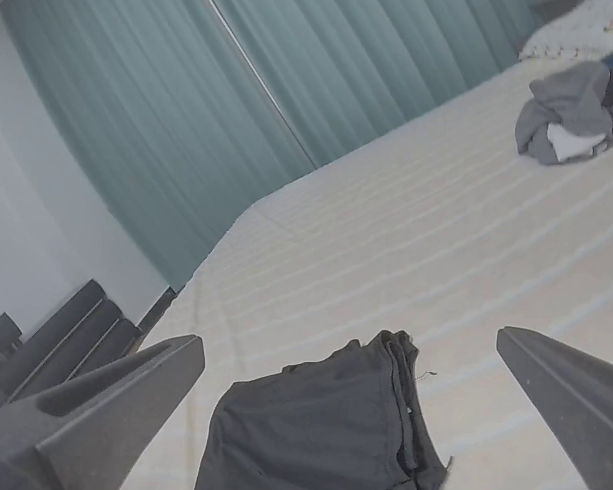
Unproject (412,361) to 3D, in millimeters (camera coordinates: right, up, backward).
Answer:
(129, -150, -393)

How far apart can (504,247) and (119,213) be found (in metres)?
2.652

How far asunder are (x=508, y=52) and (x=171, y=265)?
2744 millimetres

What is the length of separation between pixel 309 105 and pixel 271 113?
0.226 meters

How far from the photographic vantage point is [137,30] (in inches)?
63.57

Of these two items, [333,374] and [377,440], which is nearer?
[377,440]

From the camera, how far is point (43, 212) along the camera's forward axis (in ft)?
6.469

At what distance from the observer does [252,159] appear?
1918 millimetres

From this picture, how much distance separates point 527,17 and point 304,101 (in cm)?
133.5

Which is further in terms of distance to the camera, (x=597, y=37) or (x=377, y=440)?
(x=597, y=37)

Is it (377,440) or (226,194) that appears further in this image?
(226,194)

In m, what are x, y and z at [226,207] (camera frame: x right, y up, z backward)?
(-0.535, 0.239, -2.147)

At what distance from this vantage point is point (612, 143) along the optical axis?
0.410 m

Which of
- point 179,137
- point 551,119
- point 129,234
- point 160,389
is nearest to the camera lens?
point 160,389

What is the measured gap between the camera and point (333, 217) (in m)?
0.923

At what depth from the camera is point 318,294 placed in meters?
0.652

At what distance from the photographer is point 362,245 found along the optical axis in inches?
27.38

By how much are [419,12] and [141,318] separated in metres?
2.746

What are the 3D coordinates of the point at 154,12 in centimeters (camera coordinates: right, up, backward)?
(-95.3, 131.9, -153.4)

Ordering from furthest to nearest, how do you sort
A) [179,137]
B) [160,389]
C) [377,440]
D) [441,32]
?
[179,137], [441,32], [377,440], [160,389]

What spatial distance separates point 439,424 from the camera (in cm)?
31.1

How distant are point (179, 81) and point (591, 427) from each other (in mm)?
2137

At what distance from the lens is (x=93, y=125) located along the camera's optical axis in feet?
6.694
